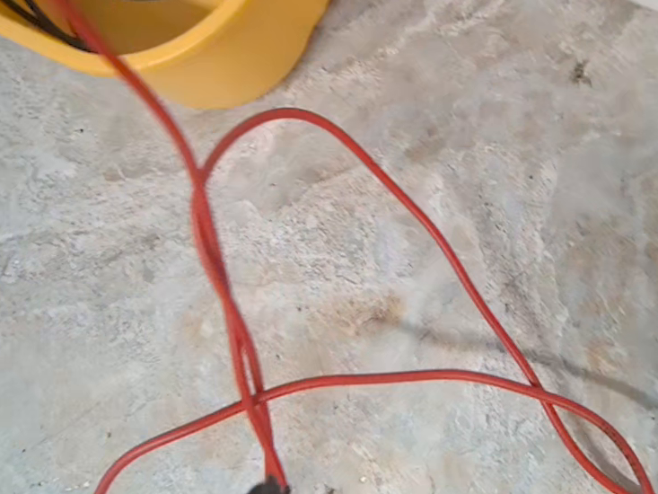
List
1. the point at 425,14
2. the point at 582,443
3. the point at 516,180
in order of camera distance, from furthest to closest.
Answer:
1. the point at 425,14
2. the point at 516,180
3. the point at 582,443

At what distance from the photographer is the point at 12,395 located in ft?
0.926

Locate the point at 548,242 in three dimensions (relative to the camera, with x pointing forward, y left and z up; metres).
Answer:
(0.214, -0.082, 0.001)

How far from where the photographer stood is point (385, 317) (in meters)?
0.232

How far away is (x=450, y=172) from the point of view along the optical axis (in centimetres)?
23.2

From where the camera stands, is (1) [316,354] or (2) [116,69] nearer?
(2) [116,69]

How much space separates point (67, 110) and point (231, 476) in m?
0.166

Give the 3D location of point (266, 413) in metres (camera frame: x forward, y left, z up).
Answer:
(0.243, 0.019, -0.056)

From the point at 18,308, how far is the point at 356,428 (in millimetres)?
151

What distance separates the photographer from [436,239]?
0.229 metres

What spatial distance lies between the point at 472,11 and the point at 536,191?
78mm

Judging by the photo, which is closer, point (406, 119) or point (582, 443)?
point (582, 443)

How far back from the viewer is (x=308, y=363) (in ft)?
0.788

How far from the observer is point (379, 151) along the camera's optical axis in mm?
244

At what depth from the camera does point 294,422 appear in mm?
239

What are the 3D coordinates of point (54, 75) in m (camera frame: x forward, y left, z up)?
(0.305, 0.119, 0.075)

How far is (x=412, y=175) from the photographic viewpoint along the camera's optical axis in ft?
0.778

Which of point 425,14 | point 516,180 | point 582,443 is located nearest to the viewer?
point 582,443

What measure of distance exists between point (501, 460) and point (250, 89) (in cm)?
16.0

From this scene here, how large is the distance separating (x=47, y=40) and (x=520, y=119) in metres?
0.164

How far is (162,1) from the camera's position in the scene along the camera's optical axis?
0.932 feet

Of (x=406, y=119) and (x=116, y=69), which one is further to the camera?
(x=406, y=119)

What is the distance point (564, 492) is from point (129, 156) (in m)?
0.214
